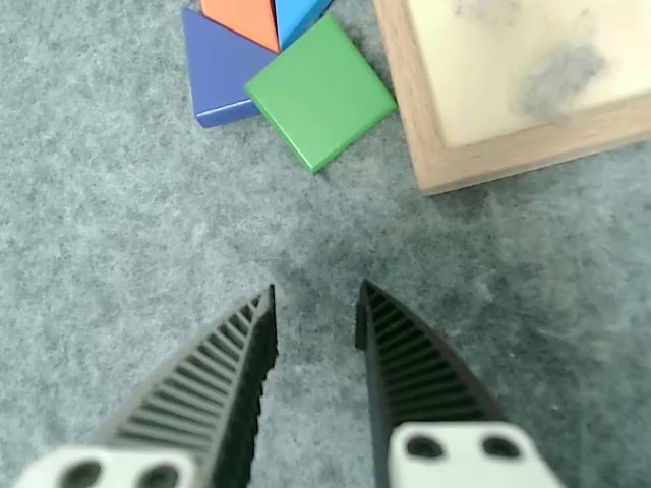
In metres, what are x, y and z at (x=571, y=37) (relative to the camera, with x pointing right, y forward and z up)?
(0.072, 0.134, 0.062)

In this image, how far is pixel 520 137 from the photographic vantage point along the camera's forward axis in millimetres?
129

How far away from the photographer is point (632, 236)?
127mm

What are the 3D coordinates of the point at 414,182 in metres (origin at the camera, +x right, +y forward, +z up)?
(0.028, 0.144, 0.021)

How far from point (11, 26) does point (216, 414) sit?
0.668ft

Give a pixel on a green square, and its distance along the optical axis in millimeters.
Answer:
(320, 90), 143 millimeters

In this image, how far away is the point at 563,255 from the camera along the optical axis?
13.1 centimetres

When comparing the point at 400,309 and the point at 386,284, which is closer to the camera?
the point at 400,309

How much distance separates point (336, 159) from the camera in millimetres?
150

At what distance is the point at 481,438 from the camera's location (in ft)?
0.237

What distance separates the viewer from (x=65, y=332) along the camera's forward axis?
0.169 meters

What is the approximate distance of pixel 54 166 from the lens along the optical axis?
17.8cm

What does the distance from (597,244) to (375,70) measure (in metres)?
0.087

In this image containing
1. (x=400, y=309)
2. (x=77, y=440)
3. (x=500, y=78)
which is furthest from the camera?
(x=77, y=440)

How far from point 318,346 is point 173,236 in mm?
65

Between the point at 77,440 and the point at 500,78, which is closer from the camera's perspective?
the point at 500,78

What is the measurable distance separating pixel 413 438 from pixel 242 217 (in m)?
0.102

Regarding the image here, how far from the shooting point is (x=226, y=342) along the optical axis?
4.10 inches
